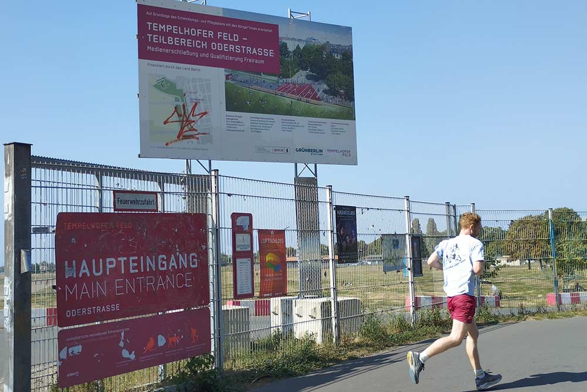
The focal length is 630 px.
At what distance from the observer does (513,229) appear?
1505 cm

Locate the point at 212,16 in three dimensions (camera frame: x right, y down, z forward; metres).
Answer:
(-1.92, -4.24, 14.91)

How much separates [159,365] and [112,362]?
0.75 m

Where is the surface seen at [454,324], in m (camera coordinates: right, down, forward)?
(1.78, 1.42, 6.98)

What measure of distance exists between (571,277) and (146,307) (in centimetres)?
1193

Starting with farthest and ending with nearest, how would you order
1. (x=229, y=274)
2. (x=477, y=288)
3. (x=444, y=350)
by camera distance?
(x=477, y=288)
(x=229, y=274)
(x=444, y=350)

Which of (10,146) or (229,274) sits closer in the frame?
(10,146)

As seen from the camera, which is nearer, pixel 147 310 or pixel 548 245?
pixel 147 310

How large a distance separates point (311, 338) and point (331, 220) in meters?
1.94

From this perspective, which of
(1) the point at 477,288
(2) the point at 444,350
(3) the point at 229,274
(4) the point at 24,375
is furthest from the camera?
(1) the point at 477,288

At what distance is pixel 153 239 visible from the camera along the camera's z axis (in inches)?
283

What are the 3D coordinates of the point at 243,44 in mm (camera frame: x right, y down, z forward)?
(-1214, -3706, 15445)

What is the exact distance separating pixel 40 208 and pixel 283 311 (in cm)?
507

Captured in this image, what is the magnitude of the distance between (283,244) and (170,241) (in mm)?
2304

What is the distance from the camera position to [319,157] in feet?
53.3

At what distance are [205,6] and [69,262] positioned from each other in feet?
32.6

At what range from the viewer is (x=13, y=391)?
5766 millimetres

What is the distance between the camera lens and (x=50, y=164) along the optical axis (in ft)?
20.6

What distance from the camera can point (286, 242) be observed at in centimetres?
938

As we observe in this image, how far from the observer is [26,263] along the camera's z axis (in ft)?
19.2

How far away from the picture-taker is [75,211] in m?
6.46

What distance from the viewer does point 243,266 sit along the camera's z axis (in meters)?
8.52
